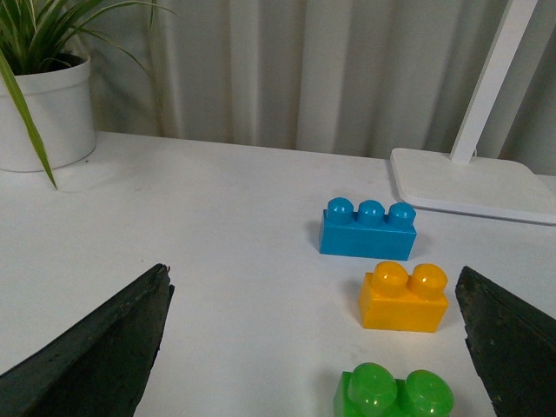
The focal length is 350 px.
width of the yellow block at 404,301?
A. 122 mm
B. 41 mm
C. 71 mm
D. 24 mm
C.
